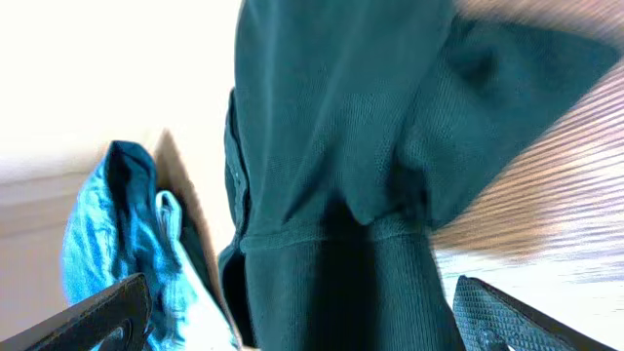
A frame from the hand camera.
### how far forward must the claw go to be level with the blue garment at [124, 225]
25.0cm or so.

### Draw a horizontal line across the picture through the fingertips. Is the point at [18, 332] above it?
No.

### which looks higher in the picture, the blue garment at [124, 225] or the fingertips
In the picture, the blue garment at [124, 225] appears higher than the fingertips.

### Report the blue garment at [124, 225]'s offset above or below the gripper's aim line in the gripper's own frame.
Move 14.5cm down.

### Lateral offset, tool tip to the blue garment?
Estimate: 22.8cm left.

